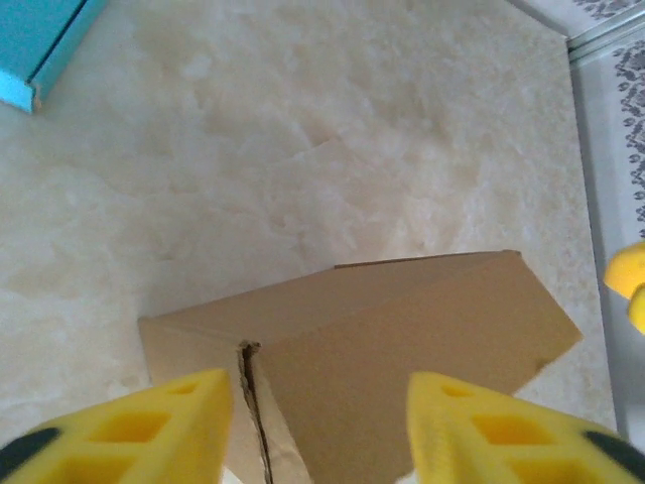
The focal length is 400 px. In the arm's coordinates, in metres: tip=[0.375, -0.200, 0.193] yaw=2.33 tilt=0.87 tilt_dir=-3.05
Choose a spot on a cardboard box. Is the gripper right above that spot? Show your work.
Cardboard box: at (320, 350)
Spot straight below the gripper: (269, 377)
Error right in the image ≈ 0.018 m
Error up in the image ≈ 0.007 m
Image right, in the arm's axes = (cos(yaw), sin(yaw)) = (cos(2.33), sin(2.33)) = (-0.688, 0.725)
Image up, in the arm's axes = (-sin(yaw), cos(yaw)) = (-0.725, -0.688)
Move = error right × image right + error up × image up = 0.018 × (-0.688, 0.725) + 0.007 × (-0.725, -0.688) = (-0.017, 0.008) m
New position = tip + move = (0.375, -0.200) + (-0.017, 0.008) = (0.358, -0.192) m
Length of the move = √((-0.017)² + 0.008²) = 0.019 m
Lined up (within 0.02 m)? 0.019 < 0.02, so yes
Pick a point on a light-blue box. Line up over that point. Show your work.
Light-blue box: at (41, 30)
Spot straight below the gripper: (269, 377)
Error right in the image ≈ -0.069 m
Error up in the image ≈ 0.161 m
Image right, in the arm's axes = (cos(yaw), sin(yaw)) = (cos(2.33), sin(2.33)) = (-0.688, 0.725)
Image up, in the arm's axes = (-sin(yaw), cos(yaw)) = (-0.725, -0.688)
Move = error right × image right + error up × image up = -0.069 × (-0.688, 0.725) + 0.161 × (-0.725, -0.688) = (-0.069, -0.161) m
New position = tip + move = (0.375, -0.200) + (-0.069, -0.161) = (0.306, -0.361) m
Length of the move = √((-0.069)² + (-0.161)²) = 0.175 m
Lined up before the move (within 0.02 m)? 0.175 ≥ 0.02, so no
